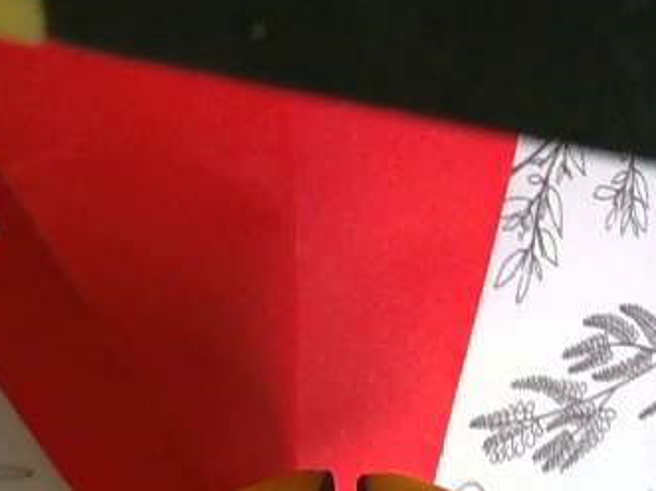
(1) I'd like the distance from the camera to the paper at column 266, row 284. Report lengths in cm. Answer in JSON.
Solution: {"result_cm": 10.5}
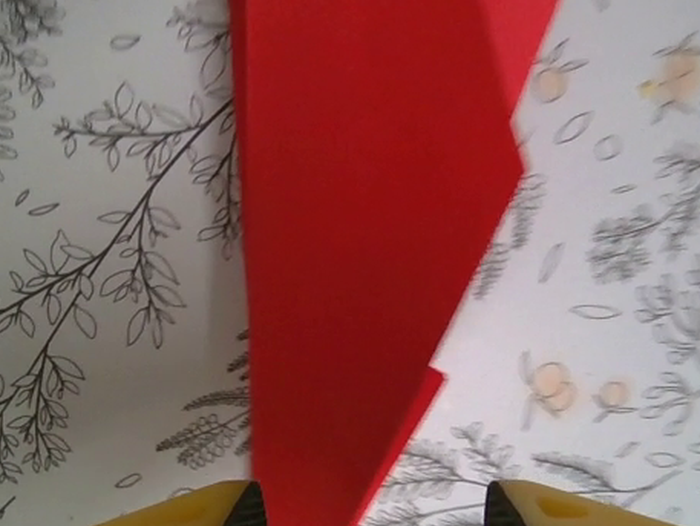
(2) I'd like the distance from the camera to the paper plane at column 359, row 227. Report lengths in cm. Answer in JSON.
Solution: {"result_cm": 13.0}
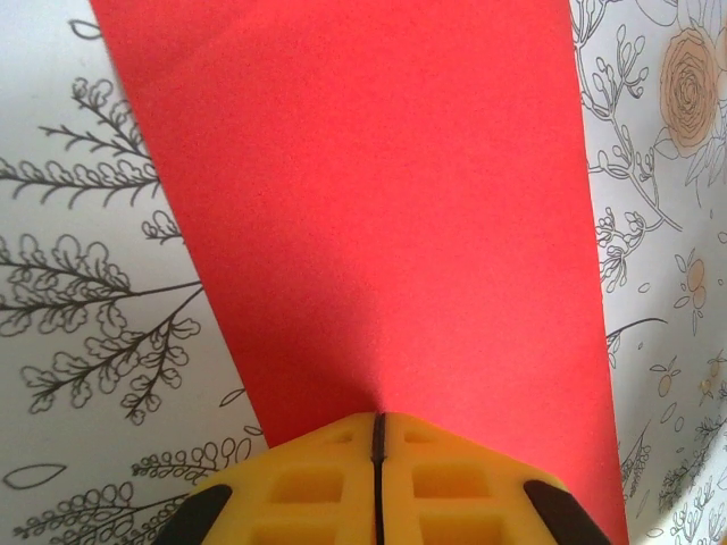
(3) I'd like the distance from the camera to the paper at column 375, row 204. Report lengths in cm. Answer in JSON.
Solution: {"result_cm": 8.9}
